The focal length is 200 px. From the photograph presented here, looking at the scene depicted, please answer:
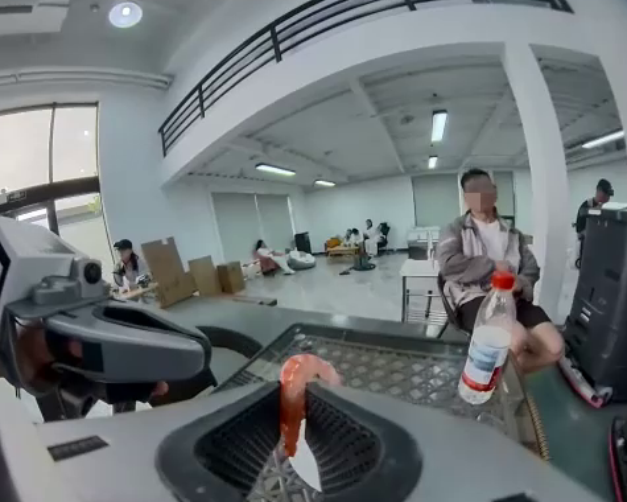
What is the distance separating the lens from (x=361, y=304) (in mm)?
2726

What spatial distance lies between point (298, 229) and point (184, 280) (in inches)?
151.22

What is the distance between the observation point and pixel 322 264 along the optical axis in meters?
5.29

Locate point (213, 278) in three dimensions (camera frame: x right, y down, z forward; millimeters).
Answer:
(-2016, 510, 3689)

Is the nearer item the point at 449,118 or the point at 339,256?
the point at 449,118

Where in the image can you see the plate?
(306, 464)

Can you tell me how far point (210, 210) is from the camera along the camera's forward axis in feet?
12.46

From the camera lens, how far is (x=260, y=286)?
13.469ft

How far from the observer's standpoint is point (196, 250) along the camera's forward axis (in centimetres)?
349.5

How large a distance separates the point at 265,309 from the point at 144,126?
3.79m

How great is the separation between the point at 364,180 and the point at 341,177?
83.7 cm

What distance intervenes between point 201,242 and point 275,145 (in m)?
2.27

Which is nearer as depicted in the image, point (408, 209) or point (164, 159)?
point (164, 159)

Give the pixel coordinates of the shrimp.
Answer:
(295, 400)

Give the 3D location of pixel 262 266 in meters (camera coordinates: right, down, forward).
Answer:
(-1.293, 0.369, 4.895)

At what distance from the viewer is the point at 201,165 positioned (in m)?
3.09

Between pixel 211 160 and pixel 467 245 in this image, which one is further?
pixel 211 160

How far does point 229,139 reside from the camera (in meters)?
2.25

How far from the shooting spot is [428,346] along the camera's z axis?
1.297 feet
